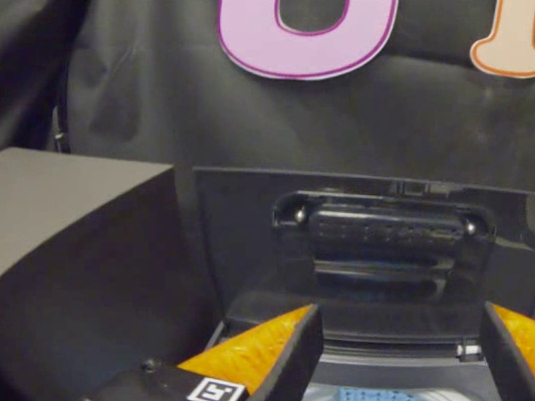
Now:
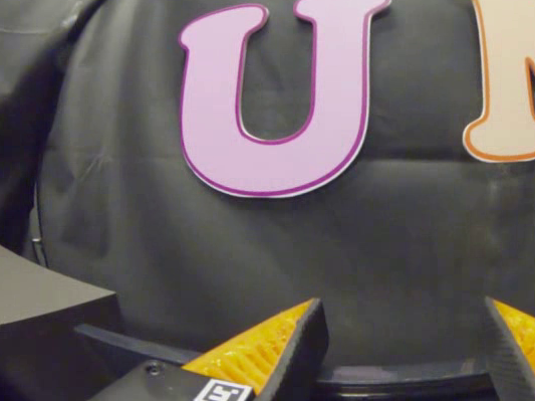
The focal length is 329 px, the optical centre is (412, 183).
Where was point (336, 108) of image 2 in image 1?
[367, 12]
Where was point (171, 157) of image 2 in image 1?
[206, 44]
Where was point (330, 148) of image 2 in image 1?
[357, 43]
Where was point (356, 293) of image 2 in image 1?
[360, 167]
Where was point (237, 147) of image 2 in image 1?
[272, 36]
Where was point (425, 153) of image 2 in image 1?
[438, 56]
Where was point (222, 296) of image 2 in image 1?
[242, 167]
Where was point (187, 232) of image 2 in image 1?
[217, 111]
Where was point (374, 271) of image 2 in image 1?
[378, 149]
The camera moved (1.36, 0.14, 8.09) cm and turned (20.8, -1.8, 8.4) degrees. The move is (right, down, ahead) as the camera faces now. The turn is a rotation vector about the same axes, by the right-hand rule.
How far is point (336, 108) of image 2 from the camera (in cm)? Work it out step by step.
Match in image 1: (367, 12)
Lens distortion: too large to triangulate
Depth by eye ≈ 35.1 cm
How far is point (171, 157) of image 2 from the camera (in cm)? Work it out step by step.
Match in image 1: (206, 44)
Lens distortion: too large to triangulate
Depth by eye ≈ 34.9 cm
